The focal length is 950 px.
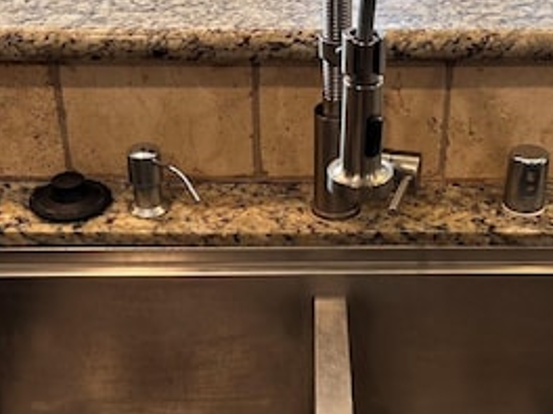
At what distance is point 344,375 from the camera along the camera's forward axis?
0.85 metres

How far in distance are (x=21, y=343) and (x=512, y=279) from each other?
0.50 meters

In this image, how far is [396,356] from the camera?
0.98 m

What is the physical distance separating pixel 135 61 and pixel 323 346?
33 cm

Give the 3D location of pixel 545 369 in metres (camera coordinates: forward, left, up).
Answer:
(0.98, -0.28, -0.17)

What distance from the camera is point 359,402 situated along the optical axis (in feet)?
3.29

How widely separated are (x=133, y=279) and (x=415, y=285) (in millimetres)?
278

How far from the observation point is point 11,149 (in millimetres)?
989

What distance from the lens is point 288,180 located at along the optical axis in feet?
3.27

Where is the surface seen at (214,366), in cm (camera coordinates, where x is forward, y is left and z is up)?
(98, 6, -17)

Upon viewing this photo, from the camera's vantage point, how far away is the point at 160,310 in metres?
0.95

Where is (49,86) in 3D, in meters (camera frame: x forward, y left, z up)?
(0.95, 0.22, 0.12)

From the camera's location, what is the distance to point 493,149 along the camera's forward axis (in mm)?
968

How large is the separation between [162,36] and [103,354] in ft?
1.07

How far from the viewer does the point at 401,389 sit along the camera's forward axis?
1.00m

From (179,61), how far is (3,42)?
0.54 ft

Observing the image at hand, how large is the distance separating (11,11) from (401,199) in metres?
0.43

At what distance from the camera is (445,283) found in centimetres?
93
